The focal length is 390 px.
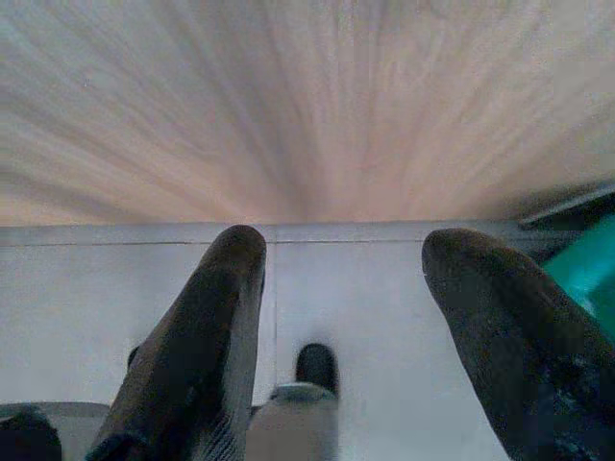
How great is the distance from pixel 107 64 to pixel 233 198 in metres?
0.31

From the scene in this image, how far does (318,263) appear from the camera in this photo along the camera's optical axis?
67.1cm

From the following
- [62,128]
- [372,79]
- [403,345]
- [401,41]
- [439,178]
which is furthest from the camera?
[403,345]

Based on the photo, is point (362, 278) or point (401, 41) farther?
point (362, 278)

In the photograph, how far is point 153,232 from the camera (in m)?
0.70

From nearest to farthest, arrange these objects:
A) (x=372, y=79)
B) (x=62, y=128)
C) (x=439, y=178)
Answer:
(x=372, y=79)
(x=62, y=128)
(x=439, y=178)

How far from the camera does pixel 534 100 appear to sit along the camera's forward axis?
0.737 feet

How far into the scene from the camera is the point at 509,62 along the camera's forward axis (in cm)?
18.4

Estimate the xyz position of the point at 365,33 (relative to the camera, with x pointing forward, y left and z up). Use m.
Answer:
(0.163, -0.024, 0.082)

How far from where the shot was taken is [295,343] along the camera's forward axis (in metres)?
0.66

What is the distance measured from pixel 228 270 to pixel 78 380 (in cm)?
78.5

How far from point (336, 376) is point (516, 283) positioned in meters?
0.63

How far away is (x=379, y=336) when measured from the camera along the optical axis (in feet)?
2.12

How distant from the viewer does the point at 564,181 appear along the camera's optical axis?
0.40 meters

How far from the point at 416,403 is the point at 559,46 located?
58.9cm

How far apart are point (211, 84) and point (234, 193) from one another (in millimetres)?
254

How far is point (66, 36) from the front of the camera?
164mm

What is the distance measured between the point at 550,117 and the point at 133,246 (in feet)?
2.21

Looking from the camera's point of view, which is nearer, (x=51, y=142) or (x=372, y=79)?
(x=372, y=79)

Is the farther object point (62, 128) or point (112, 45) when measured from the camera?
point (62, 128)

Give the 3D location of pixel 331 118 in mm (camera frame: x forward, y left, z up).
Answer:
(246, -15, 68)

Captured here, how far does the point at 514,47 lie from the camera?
17.2cm

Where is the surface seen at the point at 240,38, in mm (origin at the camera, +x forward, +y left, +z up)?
(167, 30, 82)
